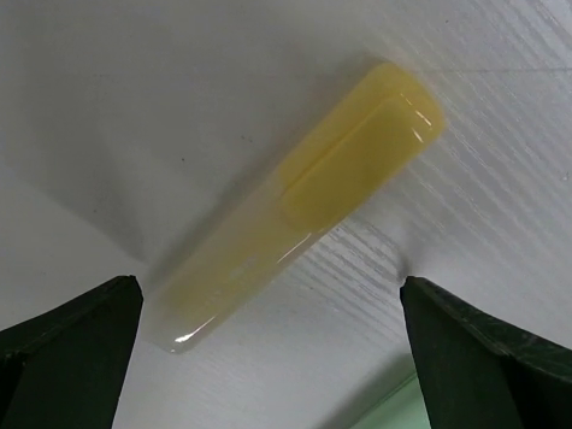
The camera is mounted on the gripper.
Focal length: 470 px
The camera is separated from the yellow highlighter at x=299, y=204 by 4.9 in.
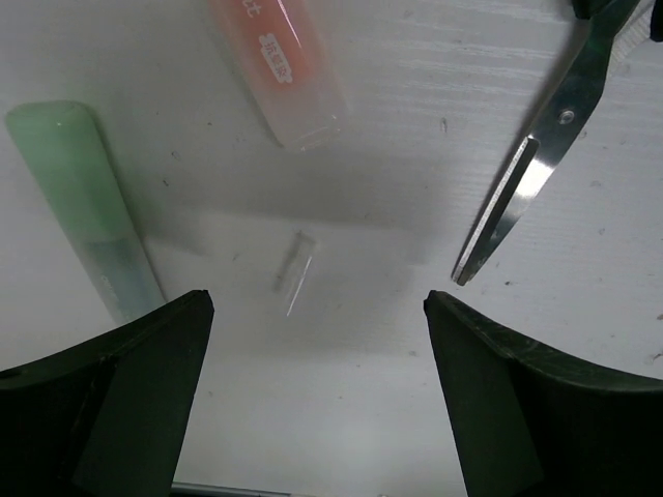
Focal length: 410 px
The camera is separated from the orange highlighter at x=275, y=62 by 4.4 in.
